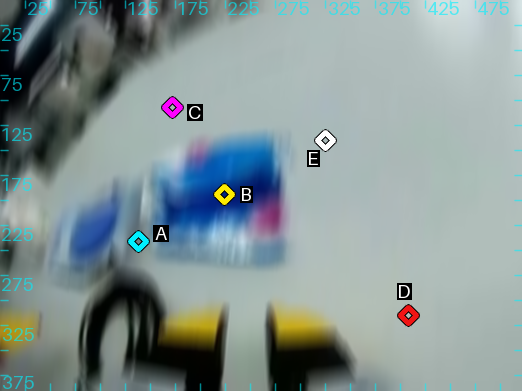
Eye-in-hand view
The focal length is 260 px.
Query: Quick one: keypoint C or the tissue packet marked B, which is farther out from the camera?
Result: Keypoint C
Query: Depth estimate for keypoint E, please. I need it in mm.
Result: Approximately 206 millimeters
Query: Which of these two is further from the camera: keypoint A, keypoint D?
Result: Keypoint A
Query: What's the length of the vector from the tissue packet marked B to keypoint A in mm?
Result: Approximately 112 millimeters
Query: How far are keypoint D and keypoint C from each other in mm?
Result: Approximately 430 millimeters
